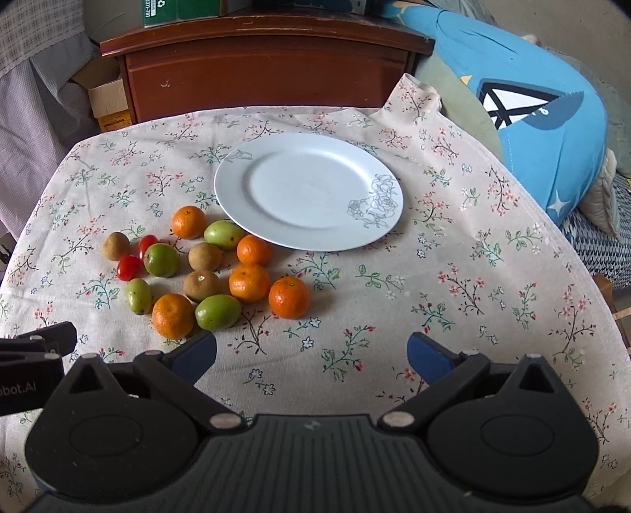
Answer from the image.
Need depth of the orange at <289, 297> from the camera. -> It's about 22 cm away.
From the camera, how far is the floral-cloth counter at <454, 276>? -> About 27 cm from the camera.
The green fruits at <218, 312> closer than the white plate at <272, 190>? (yes/no) -> Yes
How far from the camera would you say the surface at <170, 345> is? -> The camera is 20 cm from the surface at <170, 345>.
Work out whether the surface at <467, 236> or the surface at <358, 431> is the more distant one. -> The surface at <467, 236> is further.
Distance from the surface at <467, 236> to the white plate at <272, 190>? -> 23 cm or so.
